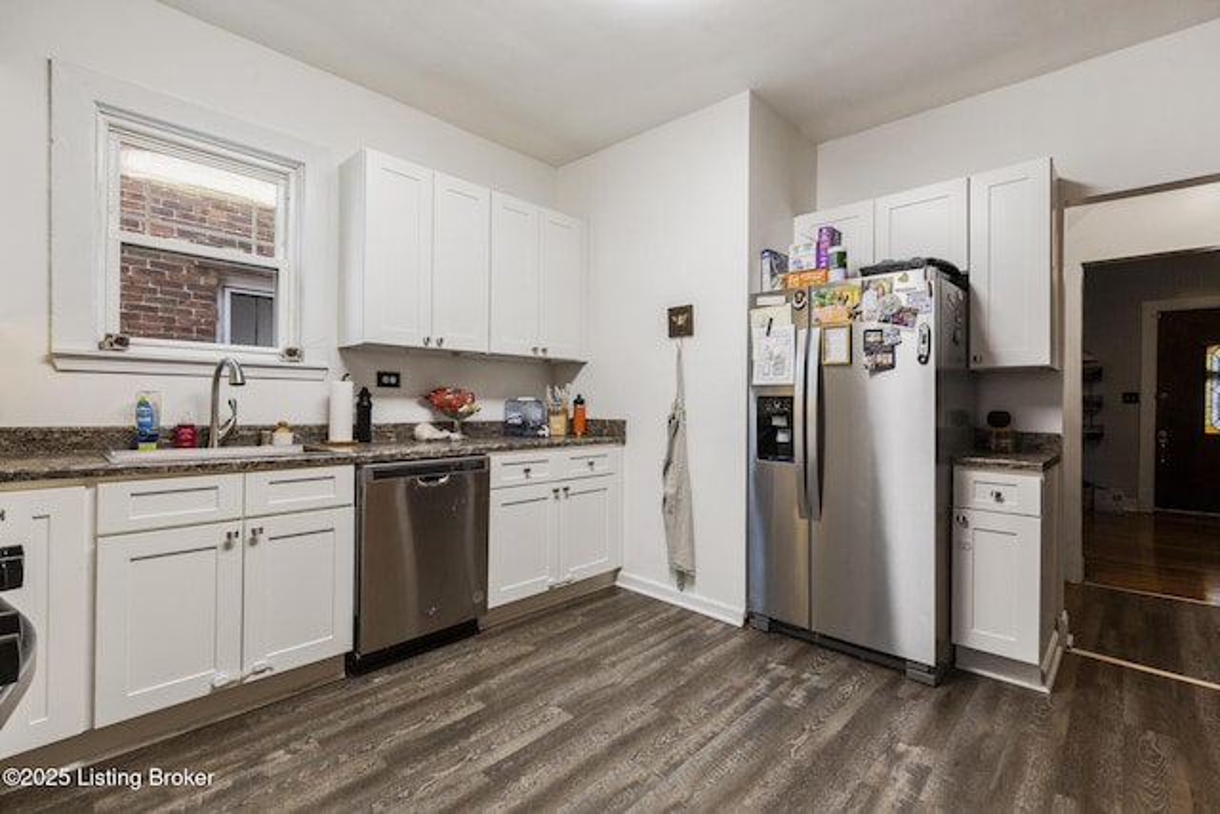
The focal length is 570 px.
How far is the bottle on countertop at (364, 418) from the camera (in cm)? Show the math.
Edges: (364, 386), (363, 443)
True size ≈ 28.8 cm
Size in the image = sqrt((364 - 363)^2 + (443 - 386)^2) = 57 px
Depth = focal length * true size / size in the image = 570 * 28.8 / 57 = 288.0 cm
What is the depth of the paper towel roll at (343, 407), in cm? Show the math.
Edges: (342, 380), (341, 443)
True size ≈ 30.6 cm
Size in the image = sqrt((342 - 341)^2 + (443 - 380)^2) = 63 px
Depth = focal length * true size / size in the image = 570 * 30.6 / 63 = 276.9 cm
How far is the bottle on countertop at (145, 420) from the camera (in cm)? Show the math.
Edges: (146, 391), (146, 450)
True size ≈ 23.5 cm
Size in the image = 450 - 391 = 59 px
Depth = focal length * true size / size in the image = 570 * 23.5 / 59 = 227.0 cm
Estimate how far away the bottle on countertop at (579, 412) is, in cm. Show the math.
Edges: (579, 393), (578, 436)
True size ≈ 27.8 cm
Size in the image = sqrt((579 - 578)^2 + (436 - 393)^2) = 43 px
Depth = focal length * true size / size in the image = 570 * 27.8 / 43 = 368.5 cm
